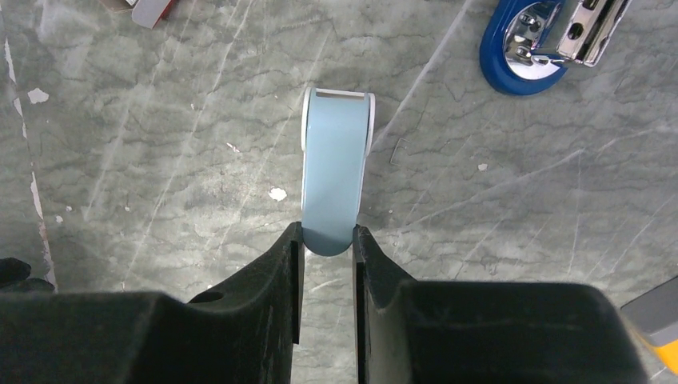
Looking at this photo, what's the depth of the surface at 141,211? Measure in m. 0.171 metres.
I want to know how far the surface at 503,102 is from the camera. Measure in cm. 15.3 centimetres.
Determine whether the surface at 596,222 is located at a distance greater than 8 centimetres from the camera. Yes.
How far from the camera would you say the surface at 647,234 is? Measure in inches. 7.0 inches.
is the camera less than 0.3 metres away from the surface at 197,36 Yes.
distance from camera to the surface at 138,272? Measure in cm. 18.4 centimetres.
